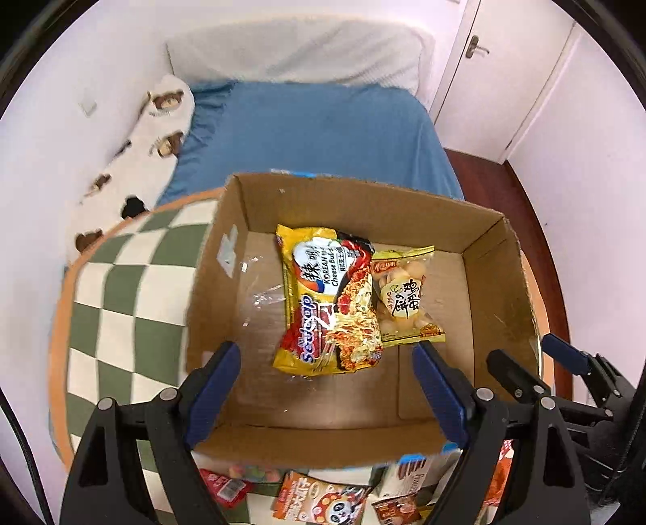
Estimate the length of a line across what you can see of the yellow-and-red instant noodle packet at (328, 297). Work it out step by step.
Real span ≈ 16.4 cm
Edges: (327, 375), (330, 228)
Span in pixels = √((330 - 327)² + (375 - 228)²) = 147 px
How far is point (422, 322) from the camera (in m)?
0.262
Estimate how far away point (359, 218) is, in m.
0.281
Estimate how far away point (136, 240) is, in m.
0.306
